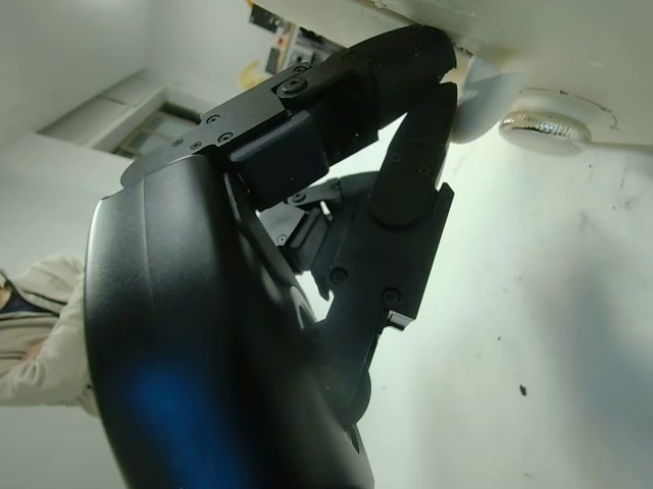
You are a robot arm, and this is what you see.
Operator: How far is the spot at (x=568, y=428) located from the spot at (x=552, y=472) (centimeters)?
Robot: Estimated: 1.9 cm.
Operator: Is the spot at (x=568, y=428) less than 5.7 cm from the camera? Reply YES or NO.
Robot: NO.
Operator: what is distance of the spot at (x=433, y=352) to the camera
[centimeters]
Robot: The spot at (x=433, y=352) sits about 16.7 cm away.
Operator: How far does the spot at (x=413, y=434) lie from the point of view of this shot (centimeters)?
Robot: I'd estimate 17.2 cm.
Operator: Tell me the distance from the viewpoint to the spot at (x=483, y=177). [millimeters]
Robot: 153 mm.
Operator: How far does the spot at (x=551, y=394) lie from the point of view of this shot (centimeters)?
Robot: It's 11.5 cm away.
